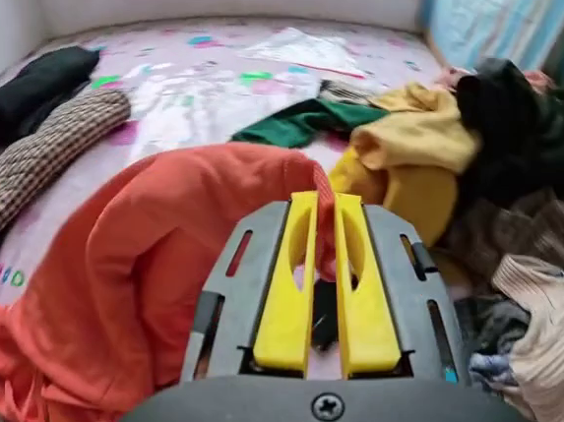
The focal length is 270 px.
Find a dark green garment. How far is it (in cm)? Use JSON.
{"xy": [295, 126], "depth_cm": 93.2}
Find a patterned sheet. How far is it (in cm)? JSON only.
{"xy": [197, 84], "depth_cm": 110.6}
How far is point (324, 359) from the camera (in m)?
0.47
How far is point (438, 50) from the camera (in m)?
1.66
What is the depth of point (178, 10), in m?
1.78
